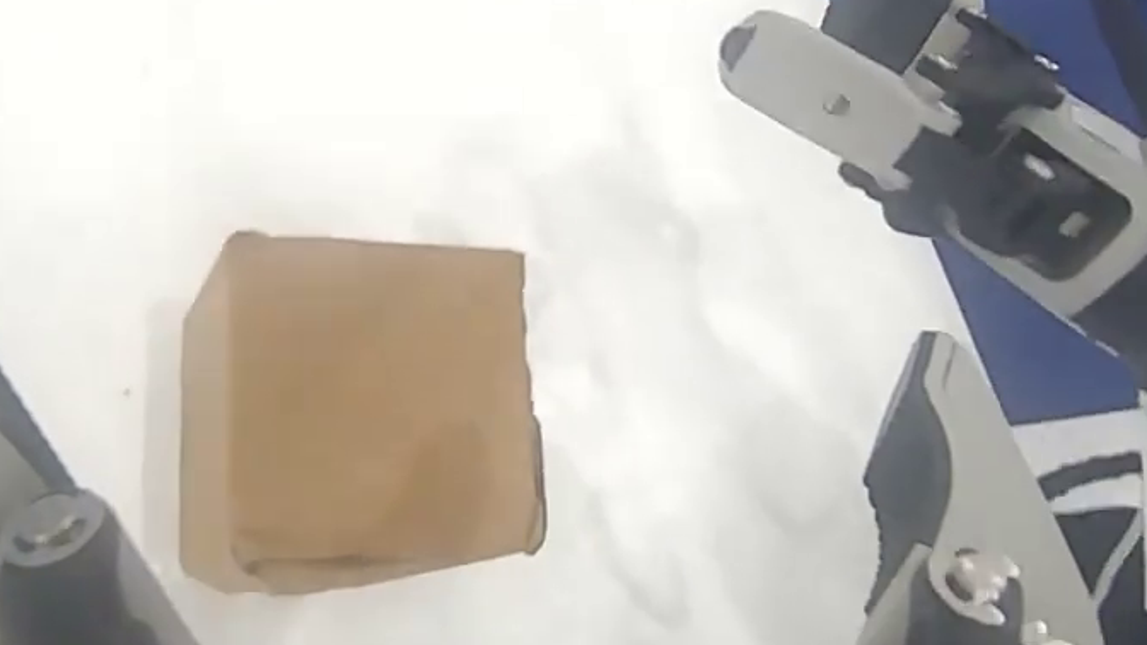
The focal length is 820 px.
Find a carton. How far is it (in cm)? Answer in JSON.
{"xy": [362, 412], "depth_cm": 19.4}
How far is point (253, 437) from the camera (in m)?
0.182
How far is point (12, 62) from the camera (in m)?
0.256
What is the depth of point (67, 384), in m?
0.240
